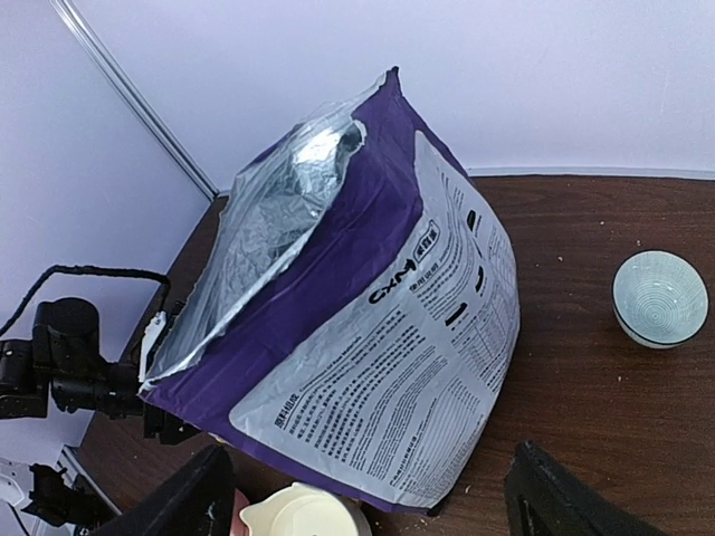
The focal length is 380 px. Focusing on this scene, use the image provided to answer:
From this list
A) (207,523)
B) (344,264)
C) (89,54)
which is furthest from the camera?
(89,54)

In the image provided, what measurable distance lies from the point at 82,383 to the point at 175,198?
65.6 centimetres

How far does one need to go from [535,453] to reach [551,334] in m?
0.36

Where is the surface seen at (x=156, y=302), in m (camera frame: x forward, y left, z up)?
(0.753, 0.456, -0.081)

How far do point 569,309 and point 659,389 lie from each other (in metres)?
0.14

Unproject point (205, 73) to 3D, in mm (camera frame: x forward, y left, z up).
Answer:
(618, 302, 367)

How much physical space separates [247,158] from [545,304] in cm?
66.4

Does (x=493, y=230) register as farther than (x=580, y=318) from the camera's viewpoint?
No

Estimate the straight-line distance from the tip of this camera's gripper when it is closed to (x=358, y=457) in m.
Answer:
0.13

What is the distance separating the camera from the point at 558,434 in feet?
1.06

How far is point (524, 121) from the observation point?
19.87 inches

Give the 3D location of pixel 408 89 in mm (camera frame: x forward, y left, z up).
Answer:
(535, -69, 268)

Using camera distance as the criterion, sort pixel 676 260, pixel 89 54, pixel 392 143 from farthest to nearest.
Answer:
pixel 89 54, pixel 676 260, pixel 392 143

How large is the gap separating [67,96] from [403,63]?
0.69 meters

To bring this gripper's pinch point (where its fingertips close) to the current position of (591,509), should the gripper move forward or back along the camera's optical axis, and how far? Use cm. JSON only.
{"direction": "back", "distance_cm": 3.8}

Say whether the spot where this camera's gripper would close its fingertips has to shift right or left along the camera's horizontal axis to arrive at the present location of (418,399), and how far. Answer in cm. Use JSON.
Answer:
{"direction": "right", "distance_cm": 3.5}

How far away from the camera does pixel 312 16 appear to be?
474mm

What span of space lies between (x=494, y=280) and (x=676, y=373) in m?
0.27

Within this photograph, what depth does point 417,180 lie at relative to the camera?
0.19 meters

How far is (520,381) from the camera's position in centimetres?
37.4

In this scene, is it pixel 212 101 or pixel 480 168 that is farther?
pixel 212 101

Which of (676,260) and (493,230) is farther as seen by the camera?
(676,260)

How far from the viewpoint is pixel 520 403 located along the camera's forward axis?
1.179 feet

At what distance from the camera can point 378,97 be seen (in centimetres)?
19.4

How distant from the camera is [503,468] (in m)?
0.33

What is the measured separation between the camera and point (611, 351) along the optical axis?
347mm

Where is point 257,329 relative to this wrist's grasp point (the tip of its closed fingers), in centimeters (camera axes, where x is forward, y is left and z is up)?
(5.5, 4.4, 2.9)
